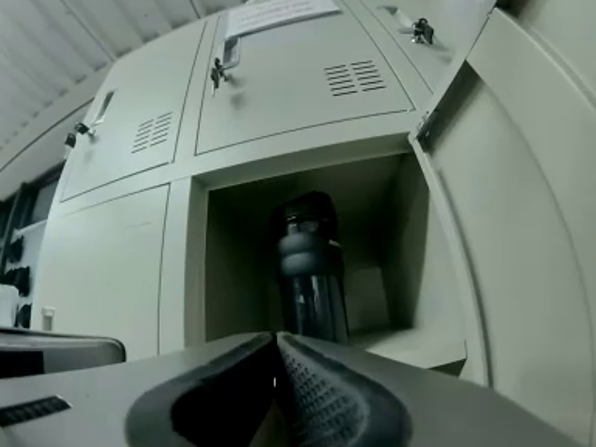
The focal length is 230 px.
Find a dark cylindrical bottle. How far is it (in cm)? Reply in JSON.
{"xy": [308, 269], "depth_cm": 26.2}
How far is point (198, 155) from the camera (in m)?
0.275
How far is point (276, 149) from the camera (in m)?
0.249
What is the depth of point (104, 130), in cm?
37.4
